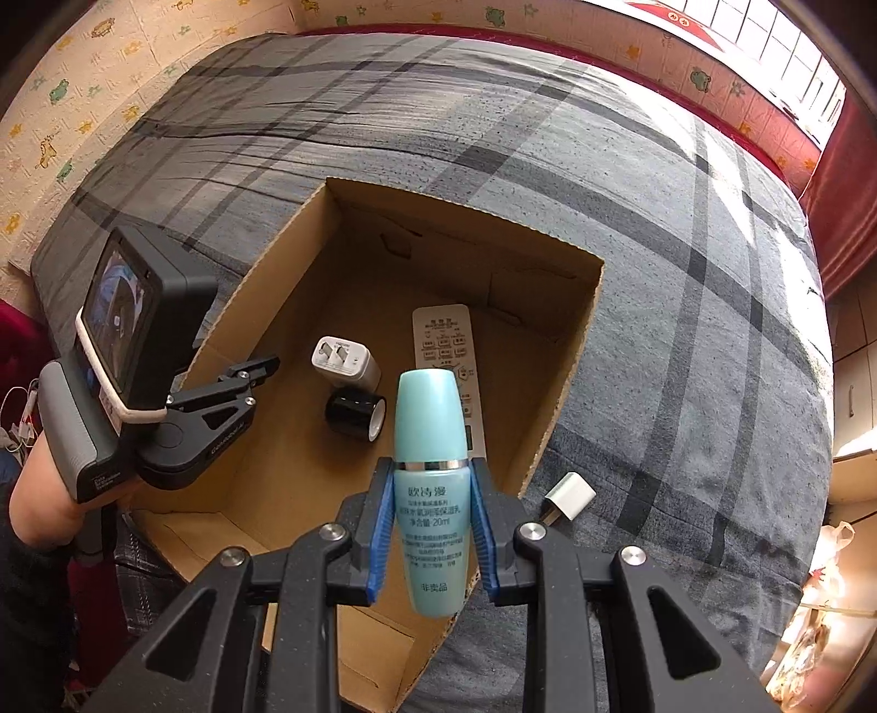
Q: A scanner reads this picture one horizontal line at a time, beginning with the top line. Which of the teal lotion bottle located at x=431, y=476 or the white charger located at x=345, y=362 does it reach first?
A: the white charger
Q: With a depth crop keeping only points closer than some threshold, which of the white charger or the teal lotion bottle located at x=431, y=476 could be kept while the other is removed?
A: the teal lotion bottle
